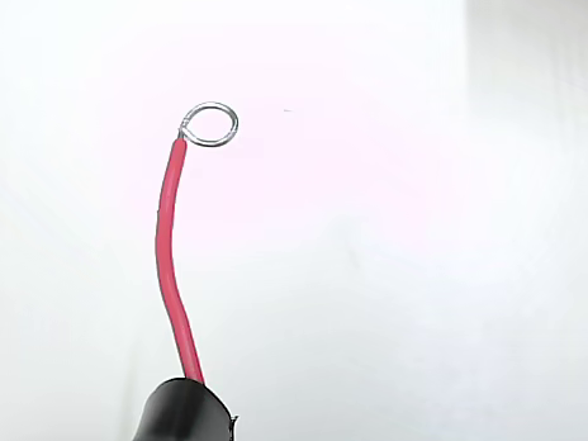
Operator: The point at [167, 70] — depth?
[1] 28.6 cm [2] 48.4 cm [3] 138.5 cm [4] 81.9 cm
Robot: 1
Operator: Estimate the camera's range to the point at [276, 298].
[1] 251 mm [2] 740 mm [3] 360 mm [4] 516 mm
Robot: 1
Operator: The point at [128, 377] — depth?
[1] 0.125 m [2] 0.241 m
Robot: 2
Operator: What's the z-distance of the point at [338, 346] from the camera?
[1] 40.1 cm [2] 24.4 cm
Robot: 2
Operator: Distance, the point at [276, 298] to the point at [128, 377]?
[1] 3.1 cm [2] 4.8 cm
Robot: 2
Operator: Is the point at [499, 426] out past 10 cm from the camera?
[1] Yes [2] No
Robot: 1
